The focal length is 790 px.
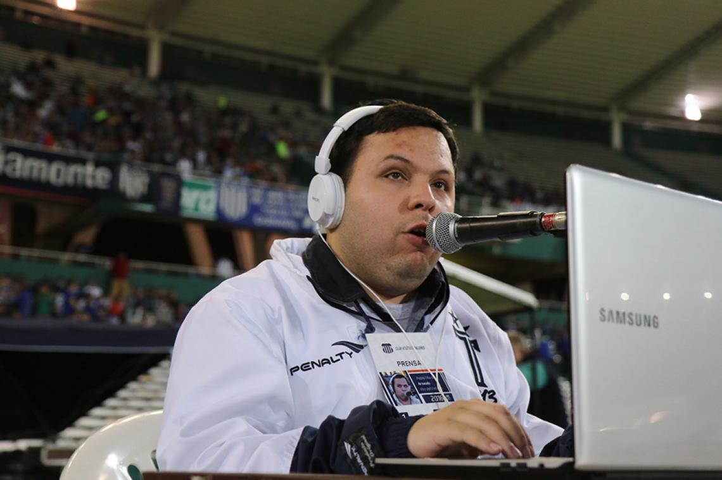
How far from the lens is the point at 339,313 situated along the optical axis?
1.59 m

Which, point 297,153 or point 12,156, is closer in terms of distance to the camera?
point 12,156

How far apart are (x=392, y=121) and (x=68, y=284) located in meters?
10.4

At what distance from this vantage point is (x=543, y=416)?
5113mm

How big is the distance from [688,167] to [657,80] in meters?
3.47

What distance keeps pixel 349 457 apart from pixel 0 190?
1196 cm

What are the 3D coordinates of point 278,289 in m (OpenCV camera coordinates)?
(-0.17, 0.10, 1.60)

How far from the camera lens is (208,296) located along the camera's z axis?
1465mm

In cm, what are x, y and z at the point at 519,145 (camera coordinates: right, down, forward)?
(453, -271, 2242)

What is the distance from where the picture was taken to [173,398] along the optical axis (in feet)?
4.25

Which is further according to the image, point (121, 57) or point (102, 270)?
point (121, 57)

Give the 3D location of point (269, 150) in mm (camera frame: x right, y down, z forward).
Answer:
(-1952, -1919, 16750)

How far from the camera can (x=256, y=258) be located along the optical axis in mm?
15141

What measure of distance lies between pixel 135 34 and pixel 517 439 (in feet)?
63.4

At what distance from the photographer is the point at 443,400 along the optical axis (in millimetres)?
1556

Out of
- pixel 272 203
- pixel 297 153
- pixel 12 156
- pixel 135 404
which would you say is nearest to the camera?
pixel 135 404

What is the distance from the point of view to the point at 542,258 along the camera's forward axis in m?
17.8

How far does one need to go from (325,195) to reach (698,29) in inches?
713

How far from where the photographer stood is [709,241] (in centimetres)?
89

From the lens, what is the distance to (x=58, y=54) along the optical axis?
17.8 m

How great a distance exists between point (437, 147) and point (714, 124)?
22243 millimetres

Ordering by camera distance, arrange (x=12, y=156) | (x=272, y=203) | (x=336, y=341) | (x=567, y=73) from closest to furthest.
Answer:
1. (x=336, y=341)
2. (x=12, y=156)
3. (x=272, y=203)
4. (x=567, y=73)

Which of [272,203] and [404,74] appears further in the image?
[404,74]
